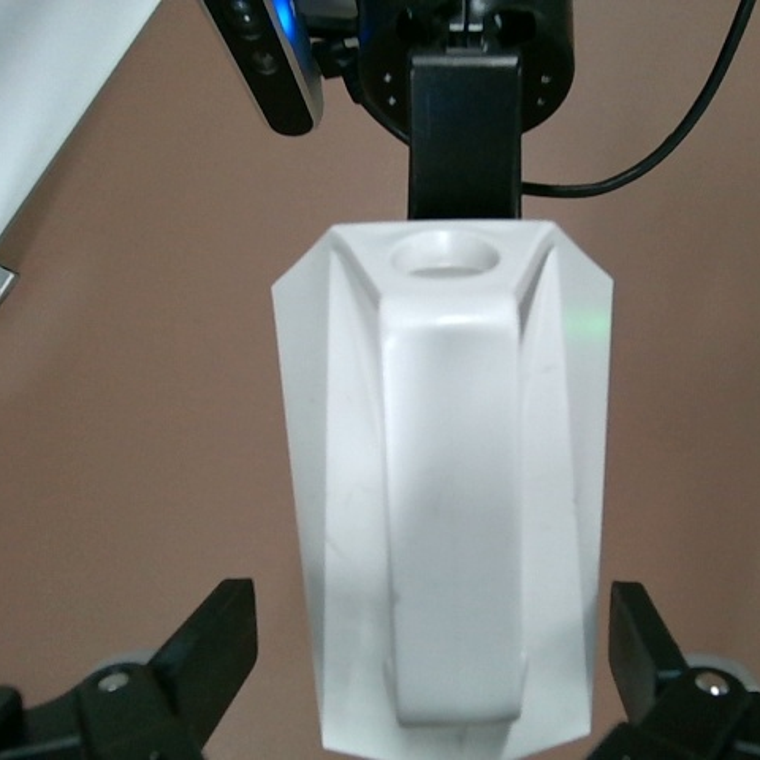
What is the Euclidean distance from the gripper fingertips to the cup seen at (448, 474)?
(A) 2.7 inches (B) 1.9 inches
A
